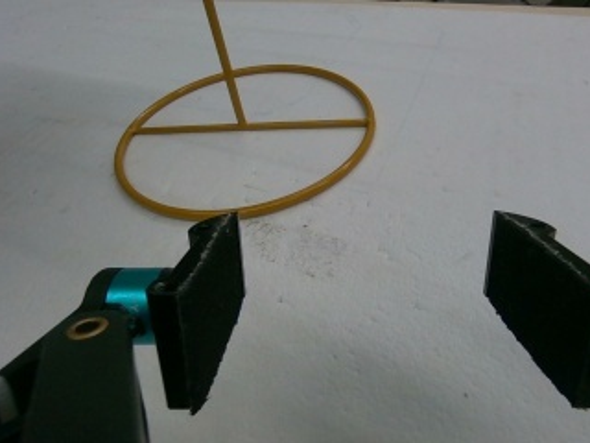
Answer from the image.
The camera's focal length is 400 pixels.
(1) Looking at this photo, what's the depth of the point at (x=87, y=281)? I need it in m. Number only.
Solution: 0.183
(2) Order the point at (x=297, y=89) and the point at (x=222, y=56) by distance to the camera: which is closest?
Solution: point at (x=222, y=56)
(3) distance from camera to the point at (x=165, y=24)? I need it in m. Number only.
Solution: 0.411
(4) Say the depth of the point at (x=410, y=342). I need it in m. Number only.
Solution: 0.141
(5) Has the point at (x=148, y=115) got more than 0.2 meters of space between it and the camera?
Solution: yep
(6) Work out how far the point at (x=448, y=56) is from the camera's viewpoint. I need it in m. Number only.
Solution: 0.288
